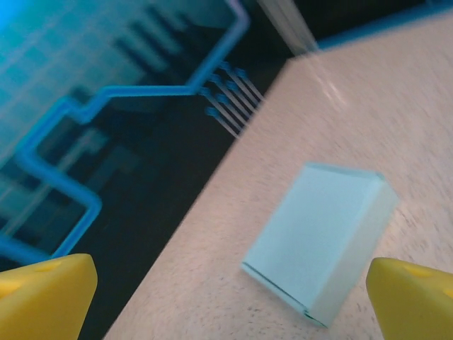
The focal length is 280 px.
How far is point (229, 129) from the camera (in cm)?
58.7
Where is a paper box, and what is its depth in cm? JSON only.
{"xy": [310, 254], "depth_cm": 26.7}
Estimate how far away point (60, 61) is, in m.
0.416
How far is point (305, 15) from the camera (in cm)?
60.3
